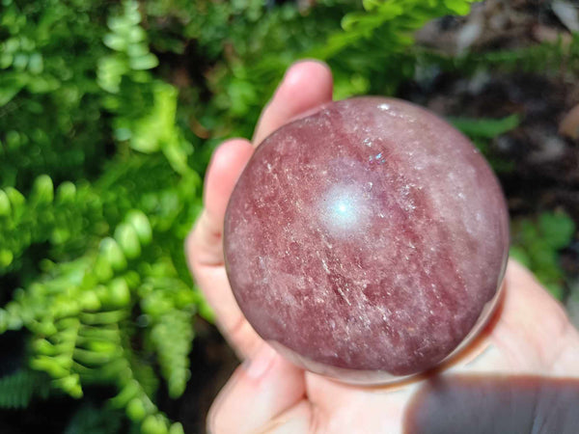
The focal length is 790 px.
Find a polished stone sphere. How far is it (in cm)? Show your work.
Location: (367, 240)
Edge pixels: (234, 292), (500, 188)
Apparent size = sqrt((500 - 234)^2 + (292 - 188)^2) = 286 px
Physical size ≈ 7.4 cm
Distance from the camera = focal length * physical size / apparent size = 790 * 7.4 / 286 = 20.4 cm
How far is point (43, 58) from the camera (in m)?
0.273
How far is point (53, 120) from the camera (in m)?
0.292
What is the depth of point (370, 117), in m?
0.214
